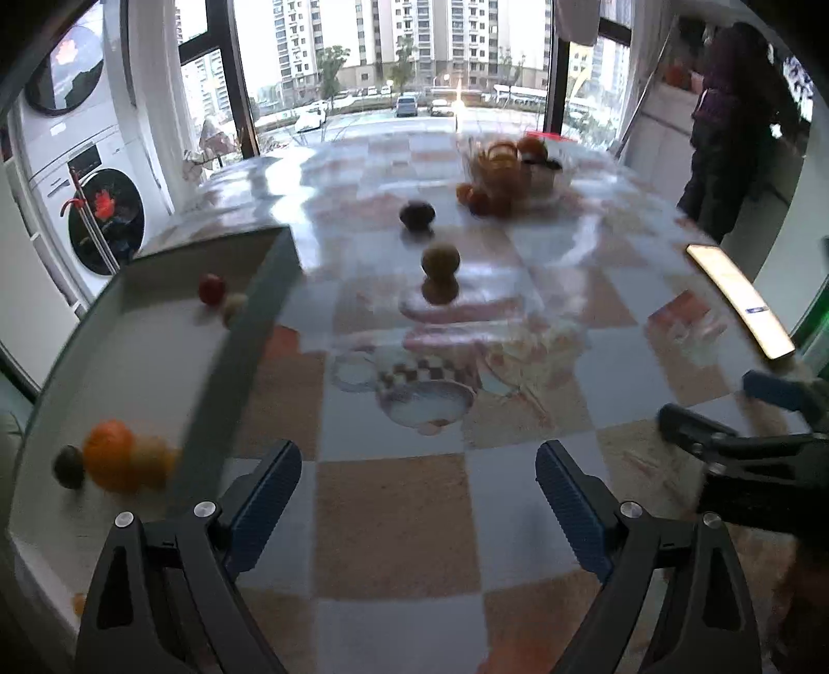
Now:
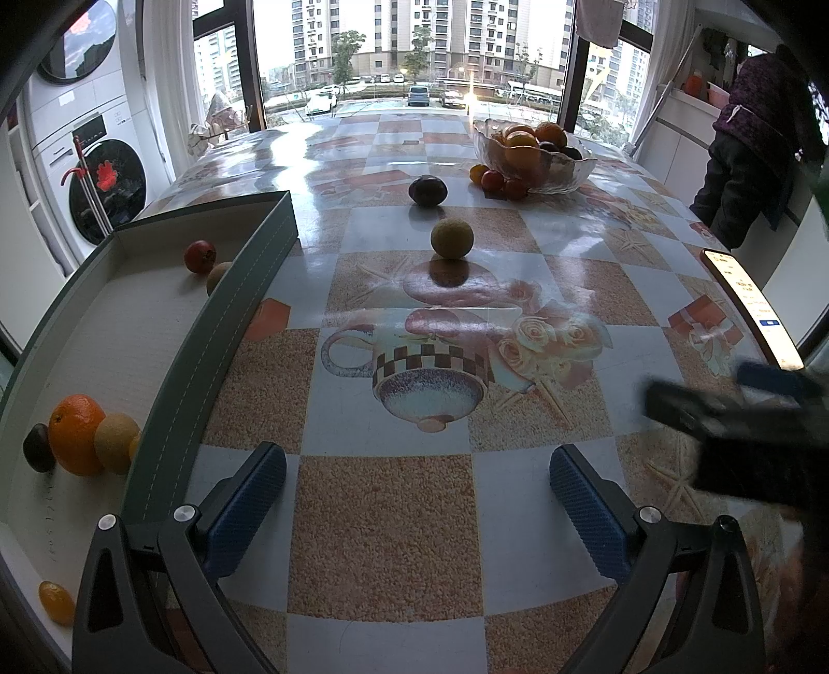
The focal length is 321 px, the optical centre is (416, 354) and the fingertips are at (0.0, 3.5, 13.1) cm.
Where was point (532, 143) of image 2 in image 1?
[513, 159]
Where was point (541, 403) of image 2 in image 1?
[526, 404]
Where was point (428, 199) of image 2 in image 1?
[418, 223]
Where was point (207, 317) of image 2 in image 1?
[225, 345]
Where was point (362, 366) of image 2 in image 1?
[366, 381]
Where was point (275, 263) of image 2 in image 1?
[282, 292]
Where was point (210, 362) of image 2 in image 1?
[231, 385]
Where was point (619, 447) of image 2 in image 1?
[600, 440]
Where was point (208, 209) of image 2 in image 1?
[213, 243]
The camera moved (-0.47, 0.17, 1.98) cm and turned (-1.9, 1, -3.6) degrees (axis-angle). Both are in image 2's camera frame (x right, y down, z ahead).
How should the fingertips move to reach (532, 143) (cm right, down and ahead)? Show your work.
Match in image 1: (513, 159)
Lens distortion: too large to triangulate
Depth ≈ 22.0 cm
Right of the camera ≈ 10.0 cm
Down from the camera ≈ -18.2 cm
Offset = (right, down, depth) - fingertips = (10.0, -18.2, 22.0) - (0.0, 3.5, 13.1) = (10.0, -21.7, 8.9) cm
Is that point where the fingertips would close? no
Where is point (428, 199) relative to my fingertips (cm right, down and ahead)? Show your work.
Match in image 1: (418, 223)
Lens distortion: too large to triangulate
Depth ≈ 21.8 cm
Right of the camera ≈ 0.9 cm
Down from the camera ≈ -11.4 cm
Offset = (right, down, depth) - fingertips = (0.9, -11.4, 21.8) - (0.0, 3.5, 13.1) = (0.9, -14.9, 8.7) cm
Is that point where the fingertips would close? no
